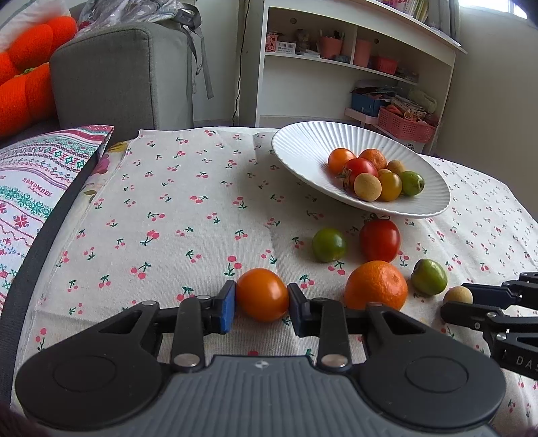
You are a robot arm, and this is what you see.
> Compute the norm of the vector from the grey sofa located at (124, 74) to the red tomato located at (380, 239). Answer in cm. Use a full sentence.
The 3D distance between the grey sofa located at (124, 74) and the red tomato located at (380, 239) comes to 38 centimeters.
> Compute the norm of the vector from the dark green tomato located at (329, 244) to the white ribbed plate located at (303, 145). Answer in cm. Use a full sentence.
The 3D distance between the dark green tomato located at (329, 244) and the white ribbed plate located at (303, 145) comes to 15 centimeters.
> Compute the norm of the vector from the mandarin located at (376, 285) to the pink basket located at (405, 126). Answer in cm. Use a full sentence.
The 3D distance between the mandarin located at (376, 285) and the pink basket located at (405, 126) comes to 115 centimeters.
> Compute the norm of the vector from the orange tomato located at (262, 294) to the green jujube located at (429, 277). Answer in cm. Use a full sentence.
The 3D distance between the orange tomato located at (262, 294) and the green jujube located at (429, 277) comes to 13 centimeters.
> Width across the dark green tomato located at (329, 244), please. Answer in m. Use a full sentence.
The span of the dark green tomato located at (329, 244) from edge to edge is 0.03 meters.
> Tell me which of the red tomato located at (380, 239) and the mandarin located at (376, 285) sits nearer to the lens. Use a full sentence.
Between the red tomato located at (380, 239) and the mandarin located at (376, 285), the one more in the foreground is the mandarin.
